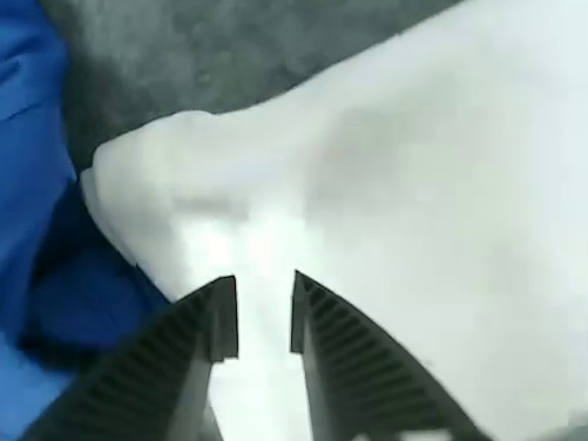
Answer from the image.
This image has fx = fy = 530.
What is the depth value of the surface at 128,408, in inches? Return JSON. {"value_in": 3.4}
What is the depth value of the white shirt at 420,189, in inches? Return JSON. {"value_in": 6.0}
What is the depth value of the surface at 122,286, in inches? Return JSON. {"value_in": 5.7}
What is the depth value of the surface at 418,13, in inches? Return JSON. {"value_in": 5.2}
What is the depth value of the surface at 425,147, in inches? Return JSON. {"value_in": 5.8}
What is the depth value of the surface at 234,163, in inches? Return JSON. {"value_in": 5.7}
